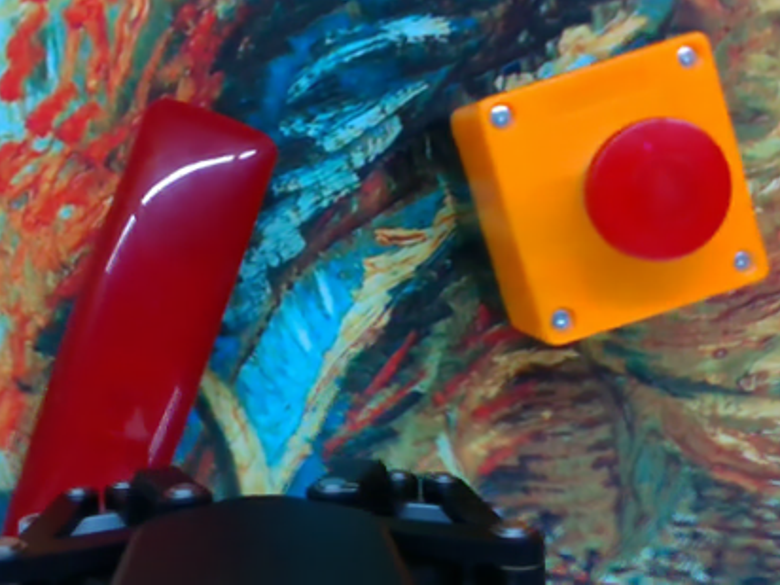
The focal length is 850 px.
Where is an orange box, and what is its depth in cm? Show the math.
Location: (584, 288)
Edge pixels: (575, 73), (651, 315)
Span in the image = √((651 − 575)² + (315 − 73)²) = 254 px
Physical span ≈ 7.7 cm
Depth = focal length × physical span / span in the image = 850 × 7.7 / 254 = 25.8 cm
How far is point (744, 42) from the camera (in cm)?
32.0
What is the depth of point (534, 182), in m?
0.256
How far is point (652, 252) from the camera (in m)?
0.239
